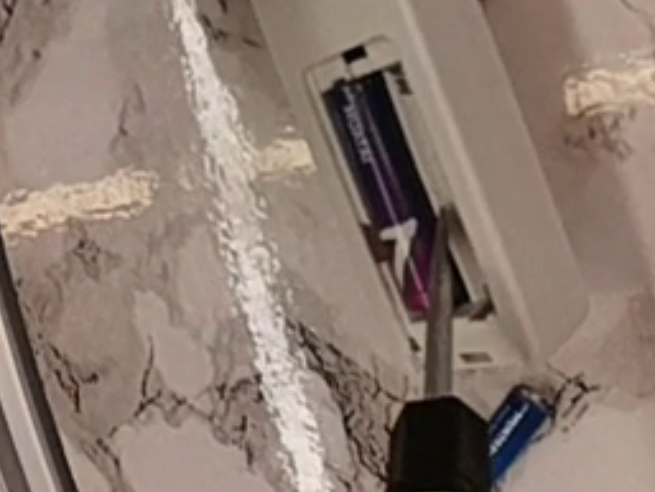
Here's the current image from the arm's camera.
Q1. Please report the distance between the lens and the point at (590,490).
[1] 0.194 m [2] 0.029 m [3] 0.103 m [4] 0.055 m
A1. [1]

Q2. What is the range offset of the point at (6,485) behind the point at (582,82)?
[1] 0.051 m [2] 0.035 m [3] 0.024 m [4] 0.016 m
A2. [1]

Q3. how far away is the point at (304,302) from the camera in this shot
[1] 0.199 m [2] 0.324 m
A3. [1]

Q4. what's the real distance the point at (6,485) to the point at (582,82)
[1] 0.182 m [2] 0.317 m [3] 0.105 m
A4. [1]

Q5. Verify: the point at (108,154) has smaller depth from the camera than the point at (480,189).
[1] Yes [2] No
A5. [2]

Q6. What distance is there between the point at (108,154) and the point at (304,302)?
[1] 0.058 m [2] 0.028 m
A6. [1]

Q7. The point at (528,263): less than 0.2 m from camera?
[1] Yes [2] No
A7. [1]

